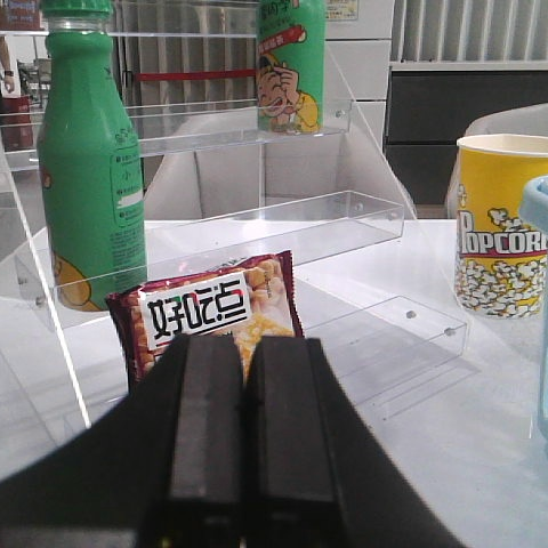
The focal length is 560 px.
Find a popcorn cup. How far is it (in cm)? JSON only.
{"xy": [501, 250], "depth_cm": 56.9}
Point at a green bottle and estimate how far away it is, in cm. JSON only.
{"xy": [88, 145], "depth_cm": 35.2}
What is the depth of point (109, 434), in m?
0.077
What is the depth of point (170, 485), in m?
0.071
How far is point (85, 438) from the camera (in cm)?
7.6
